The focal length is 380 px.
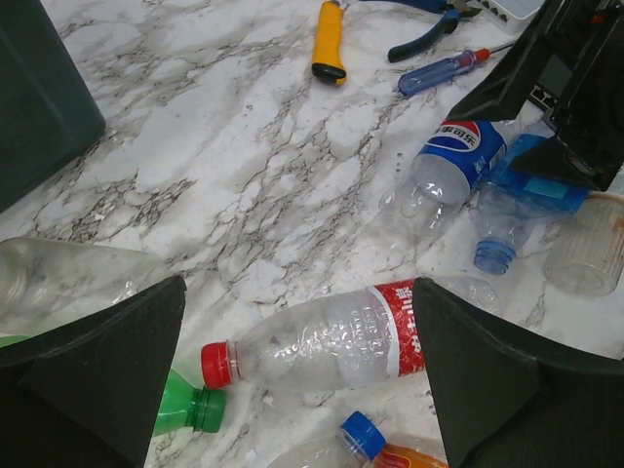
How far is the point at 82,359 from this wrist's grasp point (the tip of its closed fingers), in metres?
0.079

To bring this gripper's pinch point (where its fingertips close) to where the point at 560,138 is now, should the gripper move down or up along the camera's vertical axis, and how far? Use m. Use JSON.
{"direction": "up", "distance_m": 0.090}

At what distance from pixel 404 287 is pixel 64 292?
0.922ft

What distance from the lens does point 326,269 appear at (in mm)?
344

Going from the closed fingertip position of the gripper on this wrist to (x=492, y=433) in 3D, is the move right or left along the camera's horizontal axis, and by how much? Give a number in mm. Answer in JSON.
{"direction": "right", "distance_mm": 46}

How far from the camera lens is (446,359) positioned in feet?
0.366

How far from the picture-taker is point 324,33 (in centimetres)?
43.0

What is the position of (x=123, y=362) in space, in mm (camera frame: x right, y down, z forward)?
(-52, 33, 102)

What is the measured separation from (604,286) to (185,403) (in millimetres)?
353

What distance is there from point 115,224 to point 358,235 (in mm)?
222

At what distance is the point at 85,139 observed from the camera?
1.173ft

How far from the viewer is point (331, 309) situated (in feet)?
0.930

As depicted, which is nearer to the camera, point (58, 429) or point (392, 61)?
point (58, 429)

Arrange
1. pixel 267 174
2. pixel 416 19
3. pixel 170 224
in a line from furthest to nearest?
pixel 416 19, pixel 267 174, pixel 170 224

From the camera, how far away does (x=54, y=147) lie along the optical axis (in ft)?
1.096

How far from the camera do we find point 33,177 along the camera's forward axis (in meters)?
0.339

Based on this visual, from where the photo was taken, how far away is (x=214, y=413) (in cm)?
26.8

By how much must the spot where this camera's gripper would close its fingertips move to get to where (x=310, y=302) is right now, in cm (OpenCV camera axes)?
(0.3, 3.0, 14.3)

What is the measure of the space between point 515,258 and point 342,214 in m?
0.169

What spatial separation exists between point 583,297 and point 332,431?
0.852 ft

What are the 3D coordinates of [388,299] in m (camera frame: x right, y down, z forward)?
(0.055, 0.046, 0.288)

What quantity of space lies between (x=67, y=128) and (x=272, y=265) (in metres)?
0.217

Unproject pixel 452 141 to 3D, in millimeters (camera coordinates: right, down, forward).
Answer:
(124, -87, 343)

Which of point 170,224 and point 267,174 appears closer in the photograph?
point 170,224

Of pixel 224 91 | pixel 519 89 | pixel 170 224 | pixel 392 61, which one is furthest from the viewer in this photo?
pixel 392 61

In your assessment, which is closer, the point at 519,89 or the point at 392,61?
the point at 519,89

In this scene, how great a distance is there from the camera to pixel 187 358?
30.6 centimetres
